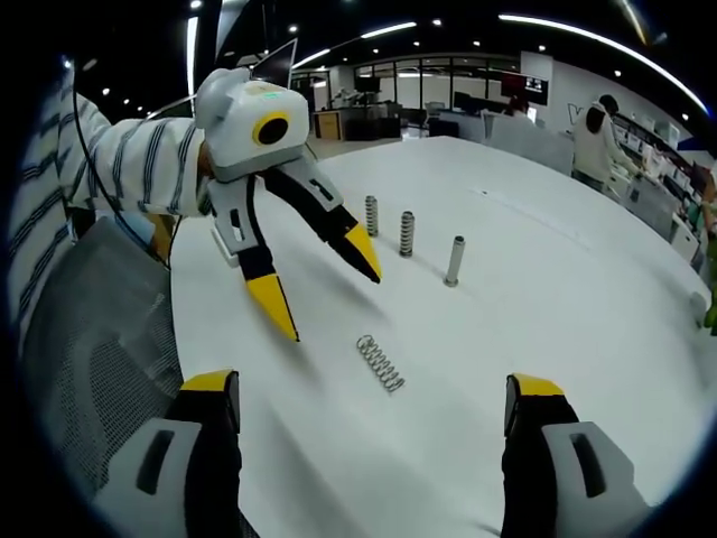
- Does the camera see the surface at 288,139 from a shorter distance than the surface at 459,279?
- yep
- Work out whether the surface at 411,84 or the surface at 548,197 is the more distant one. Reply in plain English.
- That would be the surface at 411,84.
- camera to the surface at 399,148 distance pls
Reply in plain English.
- Maybe 762 millimetres.
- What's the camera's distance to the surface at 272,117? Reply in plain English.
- About 117 millimetres from the camera.
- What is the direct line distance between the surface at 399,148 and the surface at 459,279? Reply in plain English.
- It's about 681 millimetres.
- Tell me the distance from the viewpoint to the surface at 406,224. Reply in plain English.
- Looks like 262 millimetres.
